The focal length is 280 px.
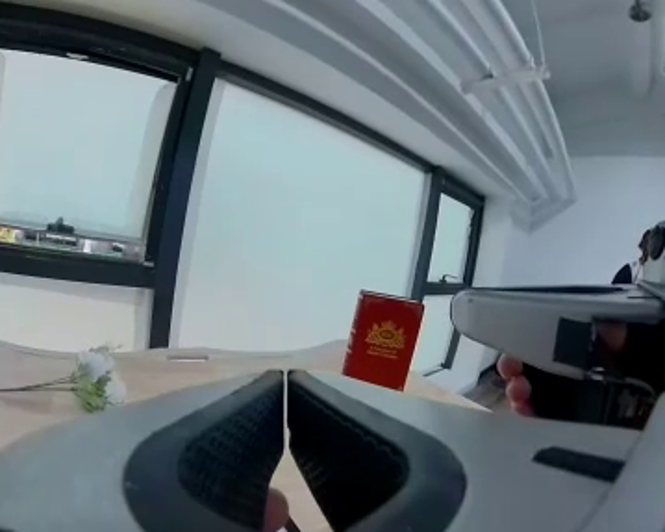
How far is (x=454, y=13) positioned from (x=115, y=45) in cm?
124.6

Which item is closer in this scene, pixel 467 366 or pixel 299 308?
pixel 299 308

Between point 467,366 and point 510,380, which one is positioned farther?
point 467,366

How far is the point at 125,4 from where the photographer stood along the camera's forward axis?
1.680 ft

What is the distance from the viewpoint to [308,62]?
0.89 m

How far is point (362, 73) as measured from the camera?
40.11 inches

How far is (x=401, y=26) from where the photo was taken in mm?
894

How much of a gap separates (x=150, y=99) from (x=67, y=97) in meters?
0.34

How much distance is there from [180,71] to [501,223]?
109.00 inches

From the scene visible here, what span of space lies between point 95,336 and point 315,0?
1.56 m

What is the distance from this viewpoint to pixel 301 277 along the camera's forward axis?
1.42 m

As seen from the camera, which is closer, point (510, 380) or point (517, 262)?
point (510, 380)

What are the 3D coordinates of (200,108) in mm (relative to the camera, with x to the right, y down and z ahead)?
(-478, -590, 868)

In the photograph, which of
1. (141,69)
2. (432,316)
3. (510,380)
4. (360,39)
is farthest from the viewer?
(432,316)

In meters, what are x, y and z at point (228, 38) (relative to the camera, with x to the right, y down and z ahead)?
(-0.339, -0.805, 0.751)

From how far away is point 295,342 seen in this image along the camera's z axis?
1.47 m

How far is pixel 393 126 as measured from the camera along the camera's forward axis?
4.590 ft

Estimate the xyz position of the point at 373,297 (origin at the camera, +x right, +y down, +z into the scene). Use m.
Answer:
(0.109, 0.084, 0.755)

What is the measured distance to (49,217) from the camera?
0.79 m

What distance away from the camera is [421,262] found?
2037mm

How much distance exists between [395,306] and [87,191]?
1245mm

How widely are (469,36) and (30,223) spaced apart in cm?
197.2

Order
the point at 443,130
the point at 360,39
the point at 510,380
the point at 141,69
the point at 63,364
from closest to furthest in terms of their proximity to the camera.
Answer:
the point at 510,380
the point at 63,364
the point at 141,69
the point at 360,39
the point at 443,130
